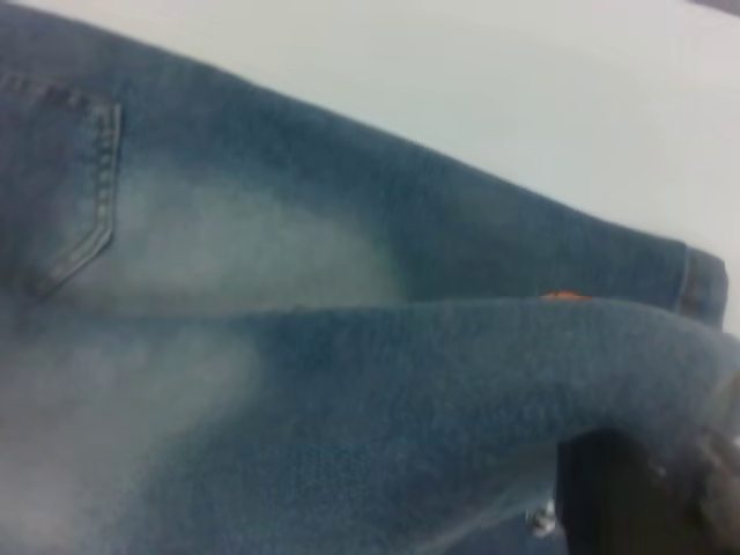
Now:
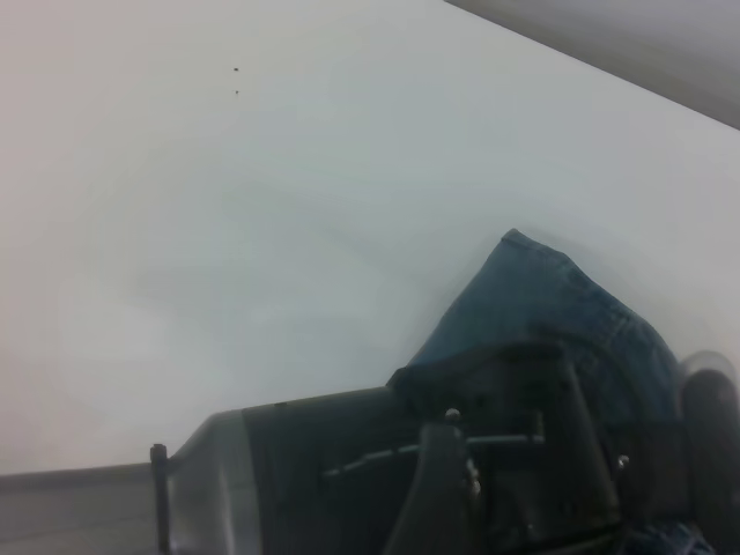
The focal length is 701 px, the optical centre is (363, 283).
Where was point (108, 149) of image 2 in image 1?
out of view
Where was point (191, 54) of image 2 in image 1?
out of view
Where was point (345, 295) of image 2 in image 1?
out of view
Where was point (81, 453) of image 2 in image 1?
out of view
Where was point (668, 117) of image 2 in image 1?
out of view
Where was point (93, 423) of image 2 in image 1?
out of view
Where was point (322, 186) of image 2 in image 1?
out of view
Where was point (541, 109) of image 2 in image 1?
out of view
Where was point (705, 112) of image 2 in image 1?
out of view
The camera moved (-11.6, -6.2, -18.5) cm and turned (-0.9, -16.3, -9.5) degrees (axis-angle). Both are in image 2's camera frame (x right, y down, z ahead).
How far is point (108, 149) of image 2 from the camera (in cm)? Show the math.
Match in image 1: out of view, so can't triangulate
Depth by eye ≈ 66.3 cm
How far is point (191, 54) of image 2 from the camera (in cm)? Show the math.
Match in image 1: out of view, so can't triangulate
Depth by eye ≈ 68.5 cm
